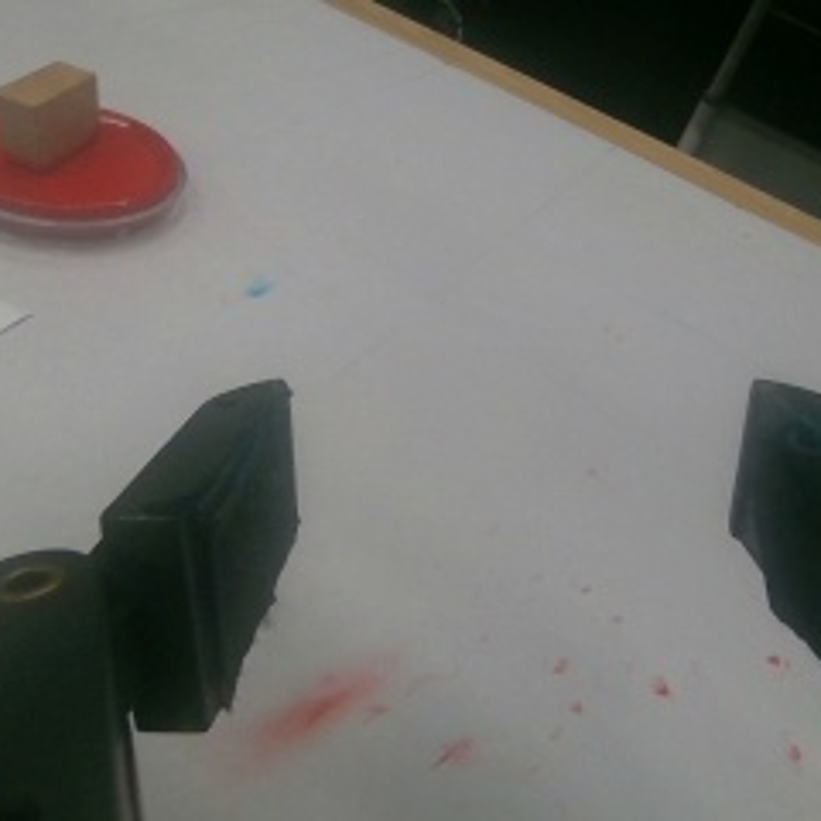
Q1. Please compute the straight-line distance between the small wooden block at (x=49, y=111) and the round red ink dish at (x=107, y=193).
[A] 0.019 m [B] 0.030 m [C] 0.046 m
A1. B

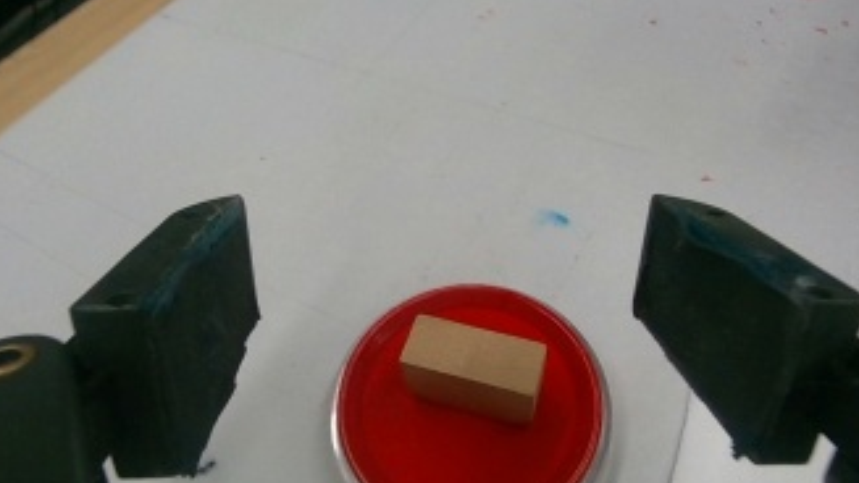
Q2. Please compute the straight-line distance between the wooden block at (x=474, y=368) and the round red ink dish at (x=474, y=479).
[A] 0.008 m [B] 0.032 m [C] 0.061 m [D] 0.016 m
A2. B

